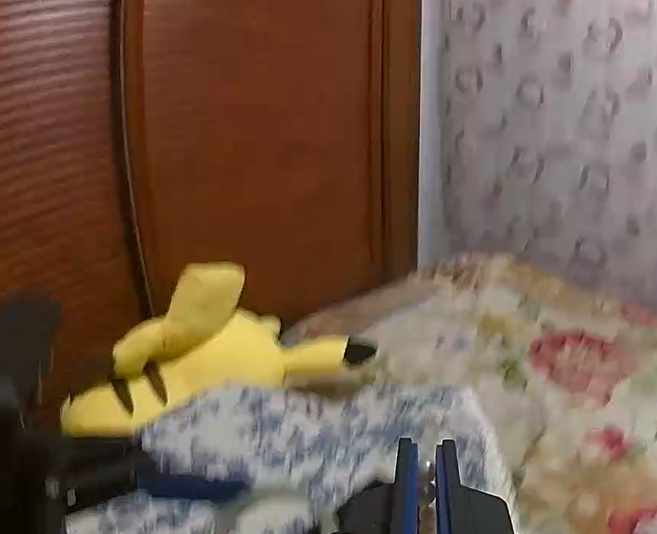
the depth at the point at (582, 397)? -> 32.3 in
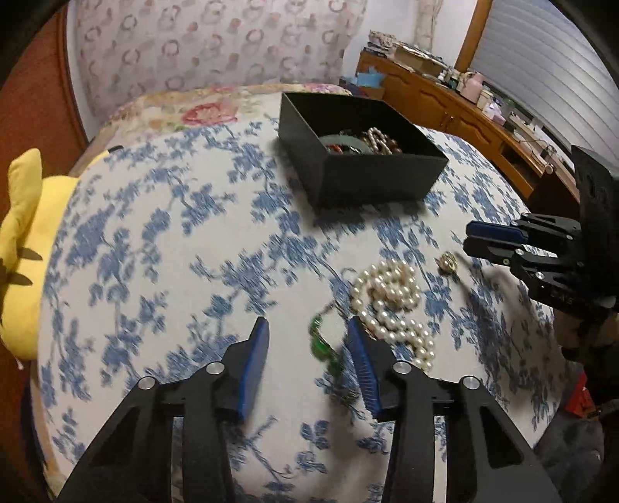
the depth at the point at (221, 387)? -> 2.8 in
